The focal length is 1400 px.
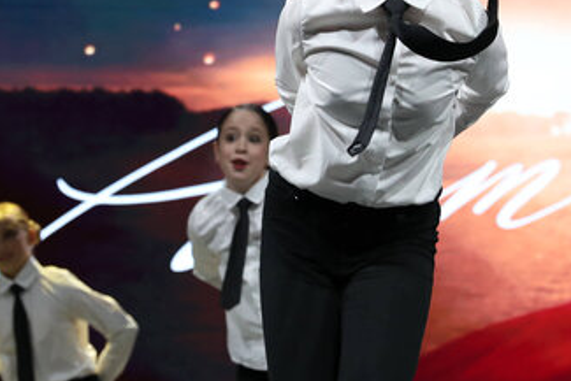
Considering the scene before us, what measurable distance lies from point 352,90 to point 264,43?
3646 mm

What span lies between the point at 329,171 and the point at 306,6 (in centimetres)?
31

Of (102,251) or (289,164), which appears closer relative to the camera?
(289,164)

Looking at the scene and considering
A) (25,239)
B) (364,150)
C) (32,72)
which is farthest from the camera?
(32,72)

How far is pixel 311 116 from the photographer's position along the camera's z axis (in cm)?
245

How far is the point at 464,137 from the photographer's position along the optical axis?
5891mm

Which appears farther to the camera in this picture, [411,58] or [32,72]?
[32,72]

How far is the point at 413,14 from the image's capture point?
2444 millimetres

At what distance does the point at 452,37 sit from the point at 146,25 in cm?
372

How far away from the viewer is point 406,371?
2.35 m

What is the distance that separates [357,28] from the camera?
96.3 inches

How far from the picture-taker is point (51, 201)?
6064mm

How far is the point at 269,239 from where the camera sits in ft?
8.16

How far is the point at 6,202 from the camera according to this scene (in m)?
5.67

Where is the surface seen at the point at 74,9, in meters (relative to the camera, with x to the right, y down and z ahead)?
(-0.92, -0.79, 6.12)

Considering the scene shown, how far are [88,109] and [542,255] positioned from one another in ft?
6.68

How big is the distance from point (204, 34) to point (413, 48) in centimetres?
372

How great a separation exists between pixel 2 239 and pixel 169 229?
41.0 inches

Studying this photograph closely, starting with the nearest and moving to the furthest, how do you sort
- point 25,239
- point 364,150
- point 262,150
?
point 364,150, point 262,150, point 25,239

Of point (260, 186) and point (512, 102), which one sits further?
point (512, 102)

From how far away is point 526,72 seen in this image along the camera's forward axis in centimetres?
585

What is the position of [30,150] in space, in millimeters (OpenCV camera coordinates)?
(-1097, -175, 6080)

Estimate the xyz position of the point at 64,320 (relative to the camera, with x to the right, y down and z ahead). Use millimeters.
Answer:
(-797, 468, 5089)
